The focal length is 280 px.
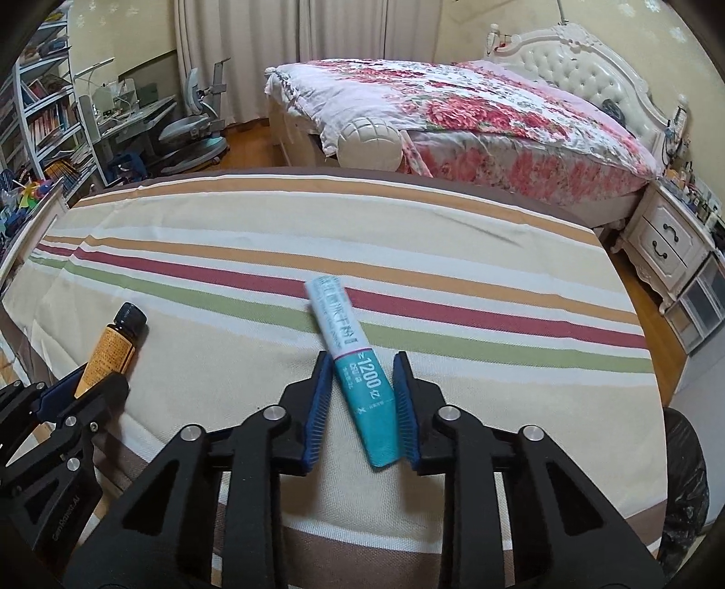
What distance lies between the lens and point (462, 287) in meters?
0.156

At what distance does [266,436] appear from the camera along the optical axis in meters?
0.067

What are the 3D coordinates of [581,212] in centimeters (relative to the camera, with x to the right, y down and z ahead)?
(76.4, -28.2, 73.3)

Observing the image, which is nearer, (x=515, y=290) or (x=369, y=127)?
(x=515, y=290)

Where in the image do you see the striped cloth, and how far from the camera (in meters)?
(453, 281), 0.159 meters

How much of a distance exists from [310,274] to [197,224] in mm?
120

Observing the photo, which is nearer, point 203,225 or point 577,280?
point 577,280

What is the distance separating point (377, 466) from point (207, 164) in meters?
2.161

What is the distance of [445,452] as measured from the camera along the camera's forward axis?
0.213 ft

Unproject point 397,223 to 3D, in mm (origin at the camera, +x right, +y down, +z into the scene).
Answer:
(24, -49, 193)

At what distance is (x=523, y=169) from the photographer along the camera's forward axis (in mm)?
500

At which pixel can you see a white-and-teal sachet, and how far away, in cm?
(355, 363), 11.6 cm

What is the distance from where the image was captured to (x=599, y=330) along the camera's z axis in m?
0.133

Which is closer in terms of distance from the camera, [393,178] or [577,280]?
[577,280]

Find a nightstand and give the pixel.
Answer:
(670,245)

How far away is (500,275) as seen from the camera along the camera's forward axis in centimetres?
16.2

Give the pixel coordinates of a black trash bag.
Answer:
(684, 499)

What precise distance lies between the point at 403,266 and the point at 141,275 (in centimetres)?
19.0

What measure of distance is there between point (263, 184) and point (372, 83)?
499 millimetres

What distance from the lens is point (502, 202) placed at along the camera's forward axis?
0.220 m

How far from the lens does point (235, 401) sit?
11.2cm
